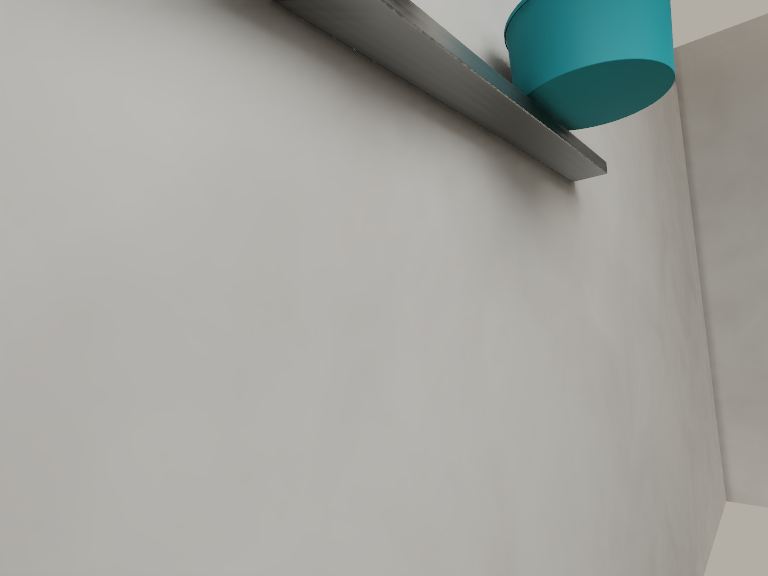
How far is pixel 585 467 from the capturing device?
3.351 ft

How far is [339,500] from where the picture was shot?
0.478m

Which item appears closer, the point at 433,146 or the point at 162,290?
the point at 162,290

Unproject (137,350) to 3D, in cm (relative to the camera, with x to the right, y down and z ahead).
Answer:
(-18.0, 4.6, 34.5)

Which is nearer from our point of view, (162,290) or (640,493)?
(162,290)

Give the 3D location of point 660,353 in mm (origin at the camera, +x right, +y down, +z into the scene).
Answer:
(1014, 240, 1731)

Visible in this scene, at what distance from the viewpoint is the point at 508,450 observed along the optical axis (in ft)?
2.503

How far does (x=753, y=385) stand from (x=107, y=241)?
324.0cm

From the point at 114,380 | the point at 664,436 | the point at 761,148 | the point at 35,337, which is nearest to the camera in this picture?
the point at 35,337

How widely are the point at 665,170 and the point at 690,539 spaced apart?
159.1 cm

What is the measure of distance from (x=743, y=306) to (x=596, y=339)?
6.882 feet

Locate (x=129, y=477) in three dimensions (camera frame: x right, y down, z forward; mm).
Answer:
(-179, 133, 332)

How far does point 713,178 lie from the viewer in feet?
9.054

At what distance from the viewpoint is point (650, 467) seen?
4.750 ft

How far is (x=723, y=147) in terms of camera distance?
8.968 ft

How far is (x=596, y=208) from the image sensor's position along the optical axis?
1.291 m

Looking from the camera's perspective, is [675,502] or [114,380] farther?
[675,502]

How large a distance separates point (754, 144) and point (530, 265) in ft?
8.551

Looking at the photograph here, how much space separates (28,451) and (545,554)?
82.1 cm

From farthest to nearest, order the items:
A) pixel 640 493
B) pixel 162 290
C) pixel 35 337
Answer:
pixel 640 493
pixel 162 290
pixel 35 337

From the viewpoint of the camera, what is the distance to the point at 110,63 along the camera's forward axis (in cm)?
35.2

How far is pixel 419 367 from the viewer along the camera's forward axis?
23.78 inches

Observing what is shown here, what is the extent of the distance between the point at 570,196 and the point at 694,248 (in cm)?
211.5
